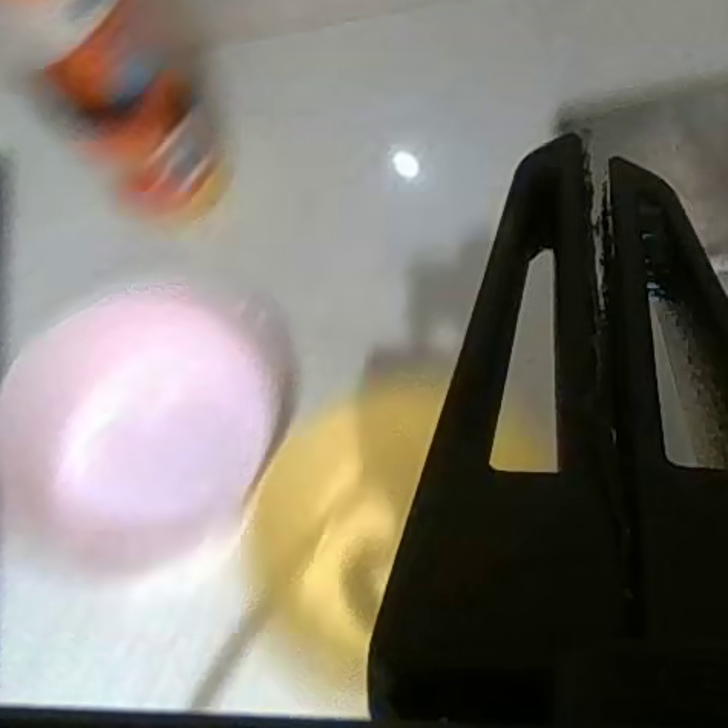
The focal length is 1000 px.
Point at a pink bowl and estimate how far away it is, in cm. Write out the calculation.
Pixel: (127, 423)
Edges: (72, 557), (186, 290)
Size in pixels = √((186 - 72)² + (557 - 290)²) = 290 px
True size ≈ 12.4 cm
Depth = focal length × true size / size in pixels = 1000 × 12.4 / 290 = 42.8 cm
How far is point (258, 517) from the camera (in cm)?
38.6
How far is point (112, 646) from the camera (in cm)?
41.3
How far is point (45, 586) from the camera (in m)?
0.426
